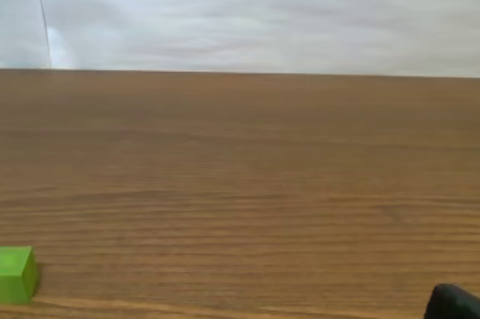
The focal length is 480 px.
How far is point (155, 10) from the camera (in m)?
0.597
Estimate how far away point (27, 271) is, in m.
0.315
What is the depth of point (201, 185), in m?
0.429
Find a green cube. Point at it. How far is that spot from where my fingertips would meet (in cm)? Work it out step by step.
Where the fingertips would meet: pixel (188, 310), depth ≈ 9.9 cm
Green cube: pixel (10, 272), depth ≈ 30.7 cm
Forward = object depth − fingertip depth = 30.7 − 9.9 = 20.8 cm
Right of the fingertips ≈ -11.3 cm
Down from the fingertips ≈ 4.0 cm
Distance = √(forward² + right² + down²) = √(20.8² + (-11.3)² + 4.0²) = 24.0 cm
